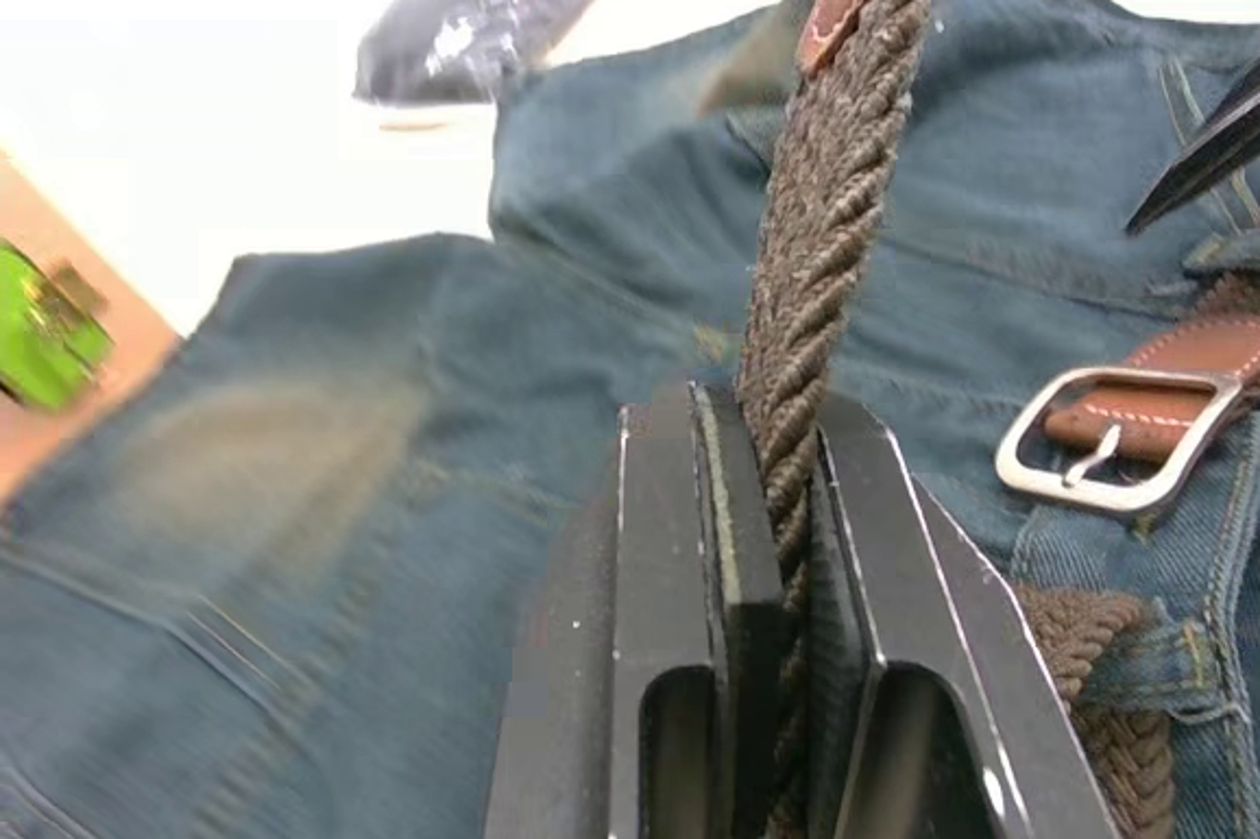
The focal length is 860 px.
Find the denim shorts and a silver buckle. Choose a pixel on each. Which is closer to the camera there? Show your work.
Denim shorts: pixel (258, 593), depth ≈ 28.2 cm
Silver buckle: pixel (1071, 484), depth ≈ 19.5 cm
Compare the depths: 19.5 < 28.2
Closer: silver buckle
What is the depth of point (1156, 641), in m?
0.15
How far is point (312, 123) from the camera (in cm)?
58.5
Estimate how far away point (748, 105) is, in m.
0.36
